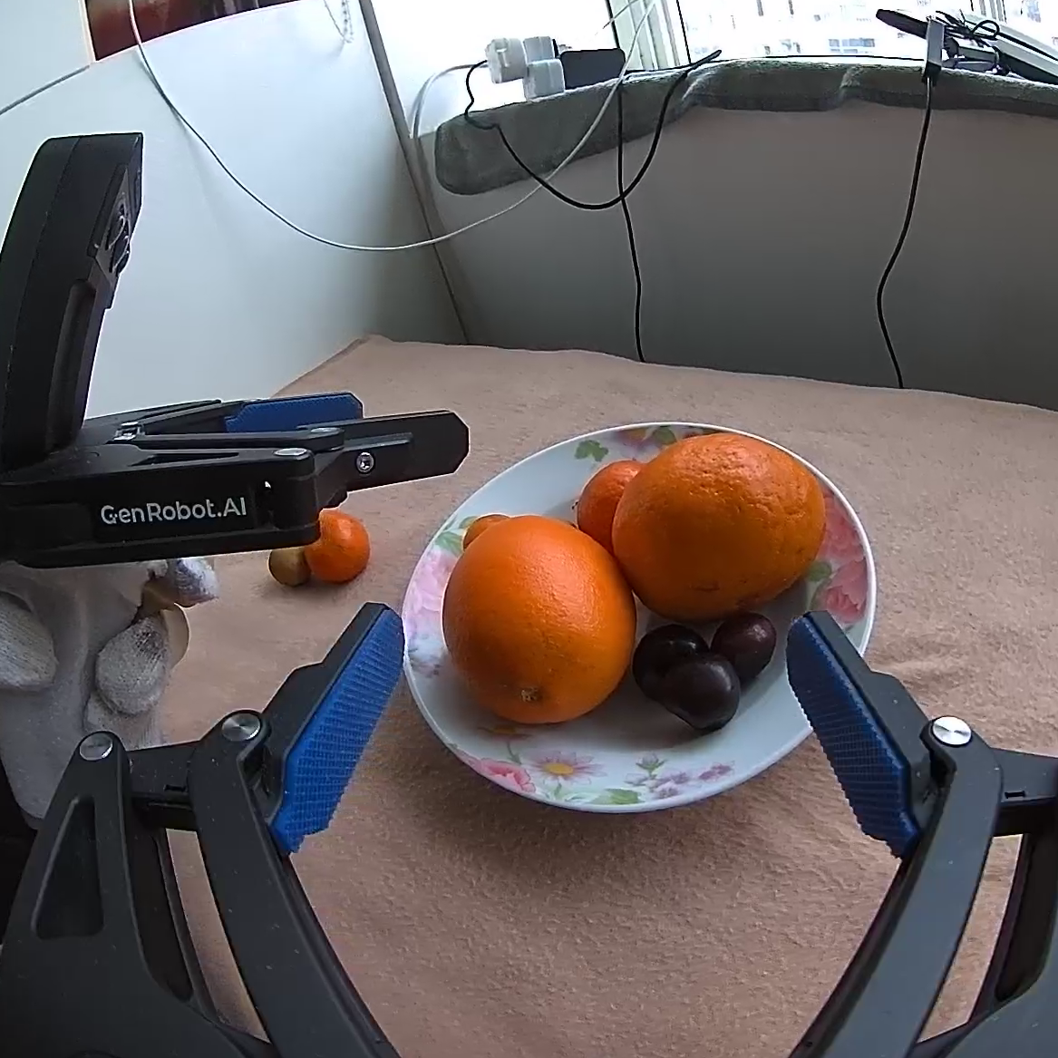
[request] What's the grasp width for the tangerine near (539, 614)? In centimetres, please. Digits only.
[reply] 6.0
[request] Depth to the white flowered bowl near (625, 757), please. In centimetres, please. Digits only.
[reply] 15.7
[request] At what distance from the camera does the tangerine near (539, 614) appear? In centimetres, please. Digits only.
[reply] 15.4
